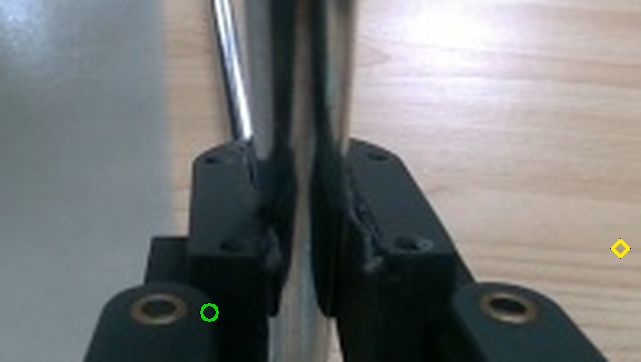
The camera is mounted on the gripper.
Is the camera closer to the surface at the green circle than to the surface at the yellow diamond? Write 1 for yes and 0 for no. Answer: 1
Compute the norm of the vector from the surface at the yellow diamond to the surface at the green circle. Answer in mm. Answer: Approximately 169 millimetres.
